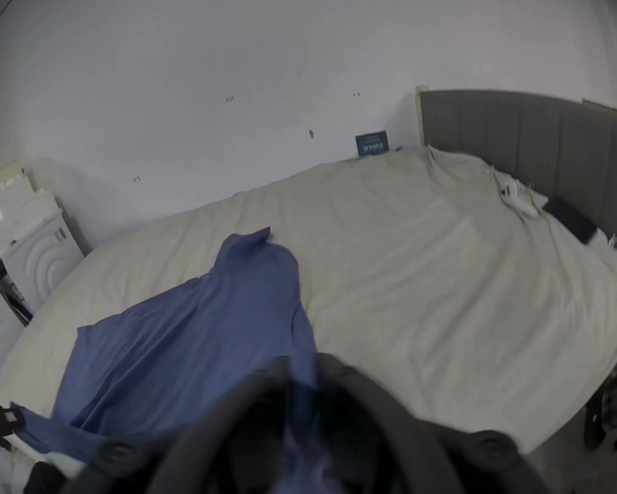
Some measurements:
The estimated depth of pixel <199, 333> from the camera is 387 millimeters.
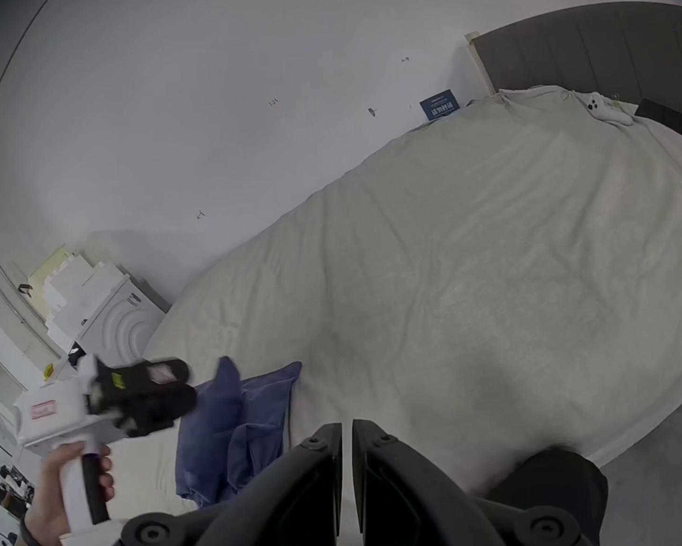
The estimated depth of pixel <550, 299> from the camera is 213 millimeters.
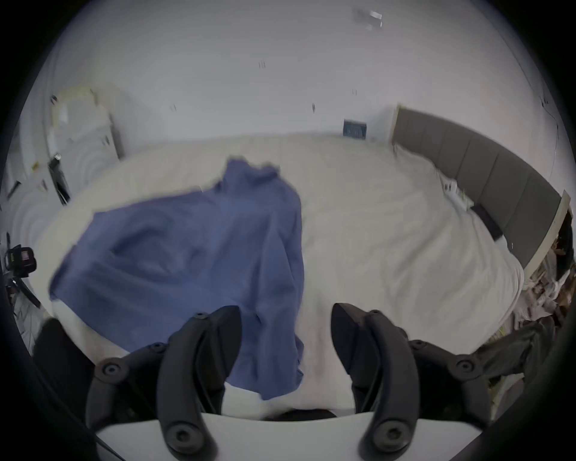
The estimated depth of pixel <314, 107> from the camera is 925 millimeters.
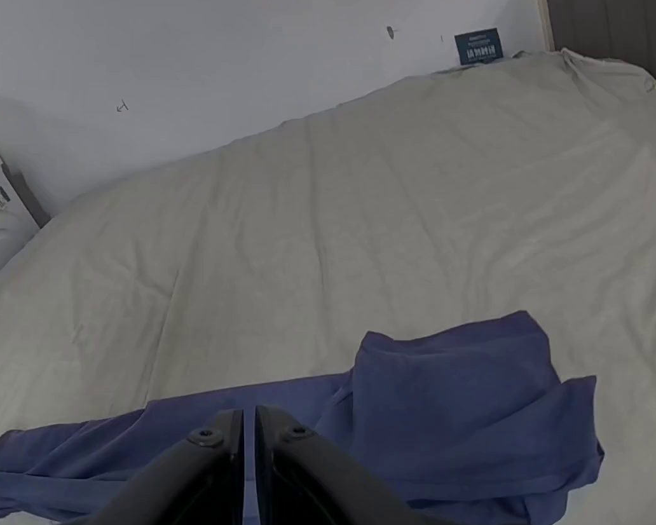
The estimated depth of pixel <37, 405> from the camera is 371 millimeters.
